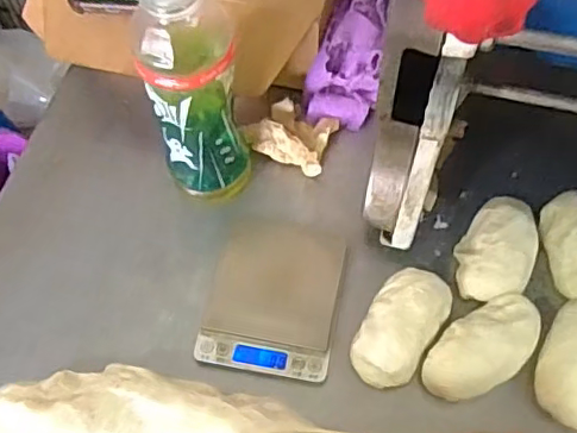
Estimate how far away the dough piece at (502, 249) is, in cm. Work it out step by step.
Edges: (495, 197), (495, 298)
True span ≈ 8.0 cm
Span in the image = 298 − 197 = 101 px
Focal length ≈ 670 px
Distance = focal length × true span / span in the image = 670 × 8.0 / 101 = 53.1 cm
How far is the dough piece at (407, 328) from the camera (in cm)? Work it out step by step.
Edges: (432, 272), (365, 383)
True span ≈ 10.0 cm
Span in the image = √((432 − 365)² + (383 − 272)²) = 130 px
Distance = focal length × true span / span in the image = 670 × 10.0 / 130 = 51.5 cm
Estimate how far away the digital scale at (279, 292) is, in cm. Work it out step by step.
Edges: (284, 223), (258, 374)
True span ≈ 12.4 cm
Span in the image = √((284 − 258)² + (374 − 223)²) = 153 px
Distance = focal length × true span / span in the image = 670 × 12.4 / 153 = 54.3 cm
